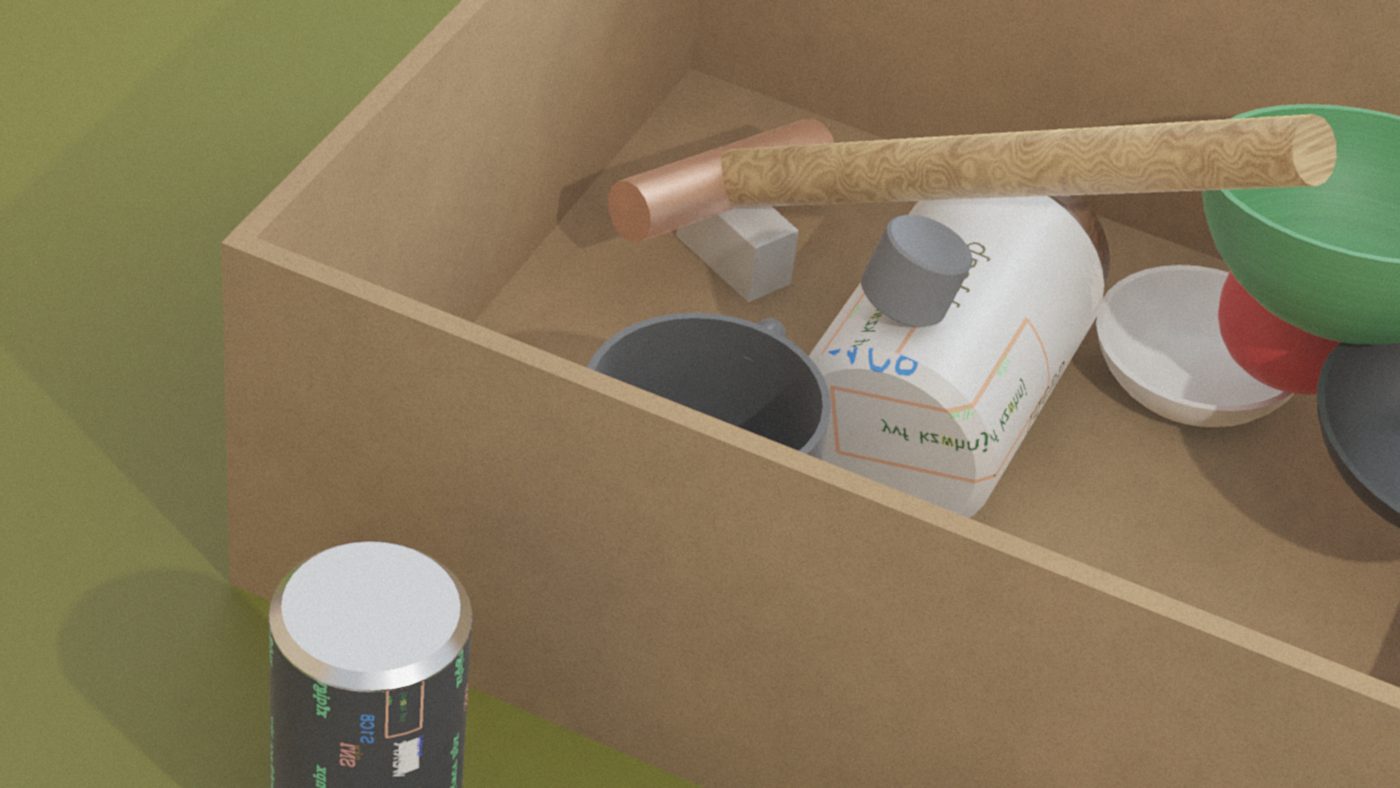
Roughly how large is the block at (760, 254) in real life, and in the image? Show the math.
True size: about 4.4 cm
Endpoints: (717, 215), (790, 282)
Size in the image = sqrt((790 - 717)^2 + (282 - 215)^2) = 99 px
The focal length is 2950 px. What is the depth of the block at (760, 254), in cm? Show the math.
Depth = focal length * true size / size in the image = 2950 * 4.4 / 99 = 131.1 cm
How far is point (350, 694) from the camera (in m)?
0.943
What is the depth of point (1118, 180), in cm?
108.6
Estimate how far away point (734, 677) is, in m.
1.033
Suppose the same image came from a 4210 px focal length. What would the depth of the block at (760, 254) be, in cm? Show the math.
Depth = focal length * true size / size in the image = 4210 * 4.4 / 99 = 187.1 cm
